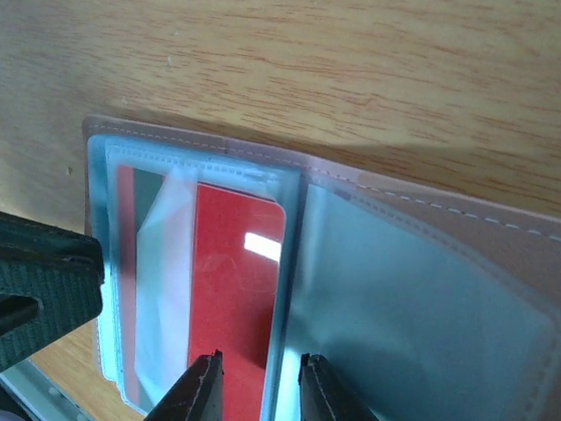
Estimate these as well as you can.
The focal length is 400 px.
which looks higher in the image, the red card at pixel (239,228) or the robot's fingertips In the image, the red card at pixel (239,228) appears higher than the robot's fingertips.
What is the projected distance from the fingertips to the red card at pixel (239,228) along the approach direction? Around 1.7 centimetres forward.
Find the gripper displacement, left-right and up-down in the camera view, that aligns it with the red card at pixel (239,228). Jog 0.5 centimetres left and 3.1 centimetres up.
